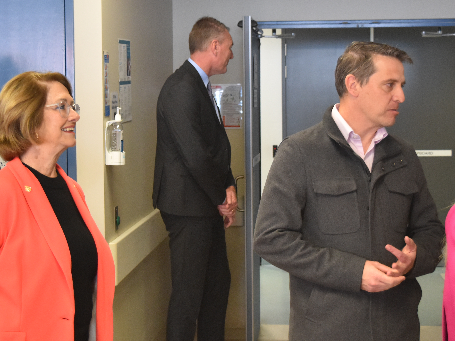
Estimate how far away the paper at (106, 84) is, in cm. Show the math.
Edge pixels: (106, 51), (107, 117)
Actual size ~ 30.4 cm
Size in the image = sqrt((107 - 106)**2 + (117 - 51)**2) = 66 px
Focal length ~ 930 px
Distance = focal length * actual size / size in the image = 930 * 30.4 / 66 = 428.4 cm
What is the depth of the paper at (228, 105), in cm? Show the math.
Edge pixels: (227, 83), (227, 128)
Actual size ~ 29.7 cm
Size in the image = 128 - 83 = 45 px
Distance = focal length * actual size / size in the image = 930 * 29.7 / 45 = 613.8 cm
